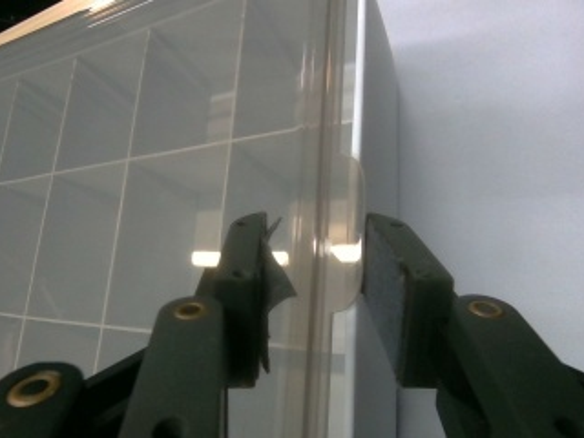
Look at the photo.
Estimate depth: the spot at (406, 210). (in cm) Roughly 17.7 cm
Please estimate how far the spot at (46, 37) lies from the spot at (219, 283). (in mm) Roughly 243 mm
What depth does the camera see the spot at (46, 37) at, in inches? Roughly 9.2 in
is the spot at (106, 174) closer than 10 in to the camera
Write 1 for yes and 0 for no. 1
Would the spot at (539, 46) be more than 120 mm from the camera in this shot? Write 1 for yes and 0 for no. 1
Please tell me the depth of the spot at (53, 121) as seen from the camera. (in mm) Roughly 234 mm
